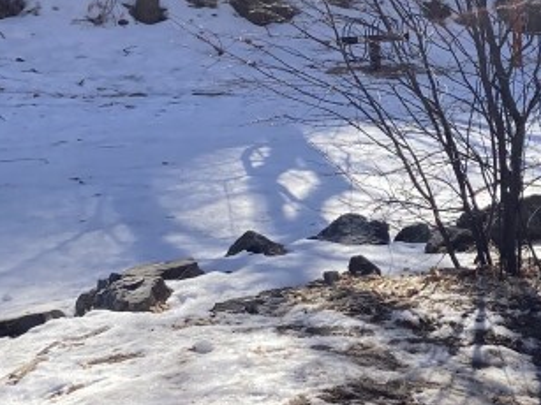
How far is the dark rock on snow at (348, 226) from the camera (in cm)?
653.1
